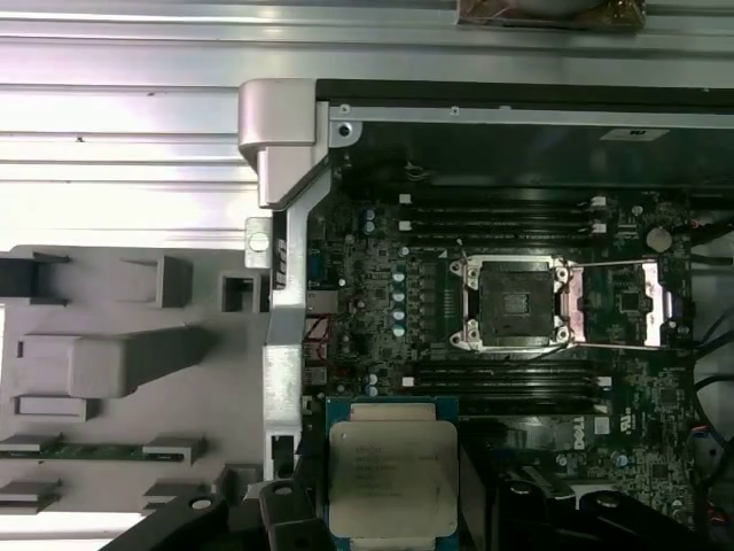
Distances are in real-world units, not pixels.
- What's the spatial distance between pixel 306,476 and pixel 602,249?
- 31.9 cm
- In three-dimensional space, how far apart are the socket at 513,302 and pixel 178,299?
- 25.7 cm
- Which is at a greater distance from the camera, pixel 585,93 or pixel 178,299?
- pixel 178,299
